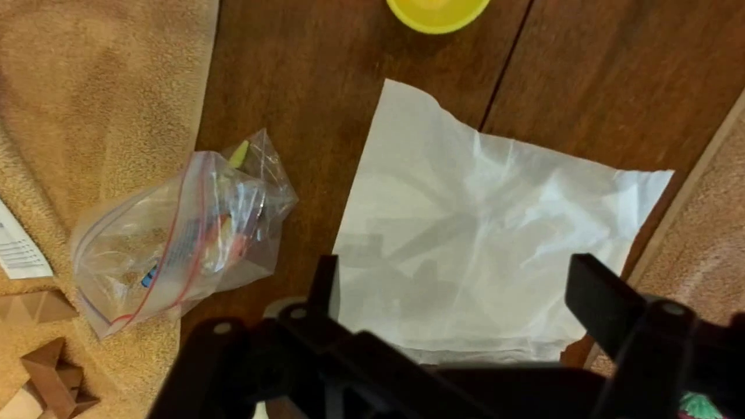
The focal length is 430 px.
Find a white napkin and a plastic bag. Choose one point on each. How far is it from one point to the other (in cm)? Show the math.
White napkin: pixel (474, 210), depth ≈ 29.2 cm
Plastic bag: pixel (132, 275), depth ≈ 28.5 cm
Difference across the image ≈ 23.4 cm
Depth difference = 29.2 − 28.5 = 0.7 cm
Total distance = √(difference across the image² + depth difference²) = √(23.4² + 0.7²) = 23.4 cm
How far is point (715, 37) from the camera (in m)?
0.253
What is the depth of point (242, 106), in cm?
27.6
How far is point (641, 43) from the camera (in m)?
0.256
